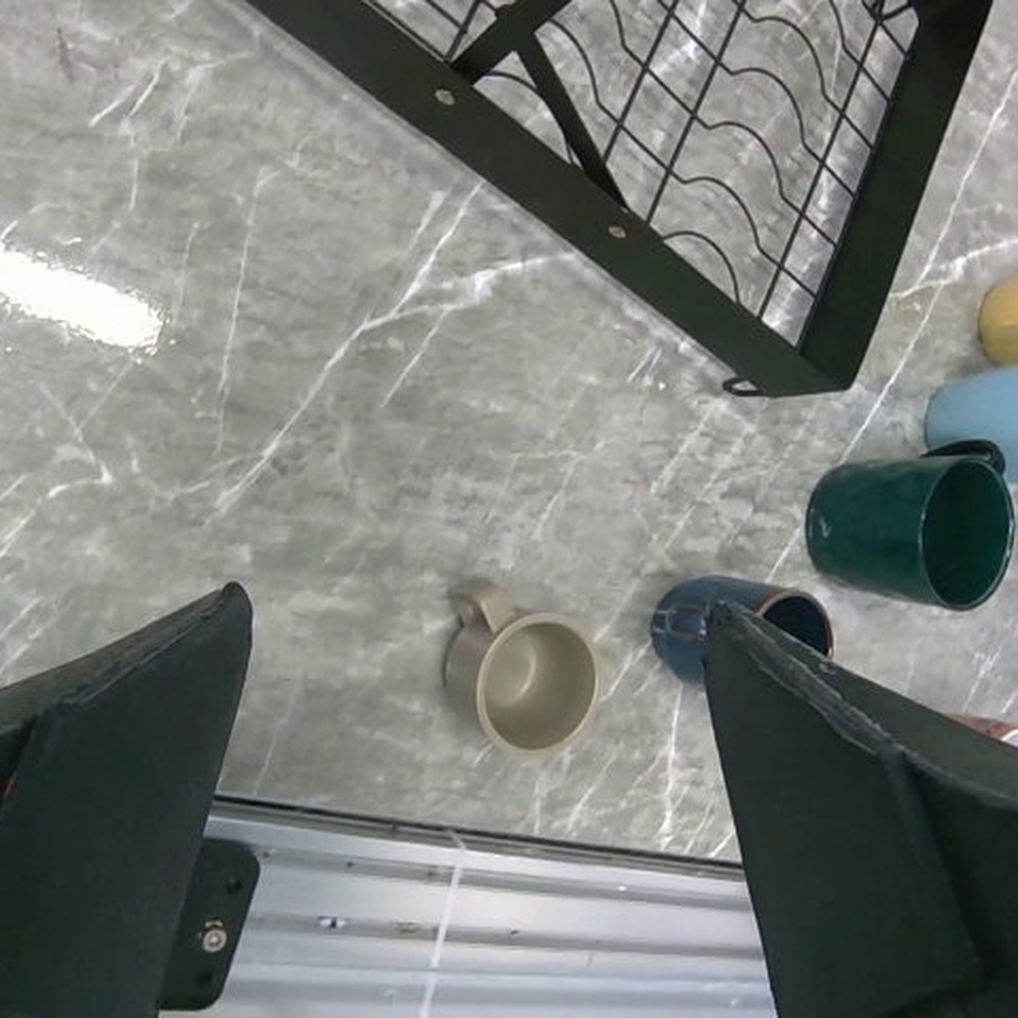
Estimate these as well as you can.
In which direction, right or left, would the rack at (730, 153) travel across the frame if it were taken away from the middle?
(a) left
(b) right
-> (b) right
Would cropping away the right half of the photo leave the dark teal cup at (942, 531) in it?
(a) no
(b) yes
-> (a) no
